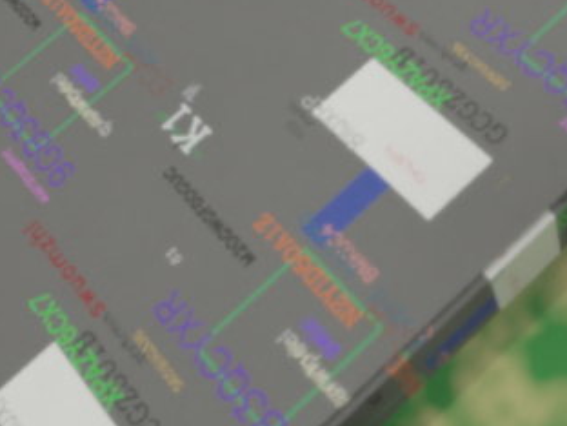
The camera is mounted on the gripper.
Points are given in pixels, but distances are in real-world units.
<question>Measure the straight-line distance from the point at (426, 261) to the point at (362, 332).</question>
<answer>1.1cm</answer>
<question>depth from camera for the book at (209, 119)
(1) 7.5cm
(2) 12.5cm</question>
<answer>2</answer>
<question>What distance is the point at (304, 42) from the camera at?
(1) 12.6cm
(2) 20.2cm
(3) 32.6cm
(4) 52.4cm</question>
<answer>1</answer>
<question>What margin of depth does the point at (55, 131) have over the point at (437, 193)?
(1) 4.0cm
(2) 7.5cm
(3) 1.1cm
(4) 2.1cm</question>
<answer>4</answer>
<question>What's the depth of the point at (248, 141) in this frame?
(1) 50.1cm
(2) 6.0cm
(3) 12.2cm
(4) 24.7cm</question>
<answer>3</answer>
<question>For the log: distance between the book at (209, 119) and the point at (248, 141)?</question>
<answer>0.7cm</answer>
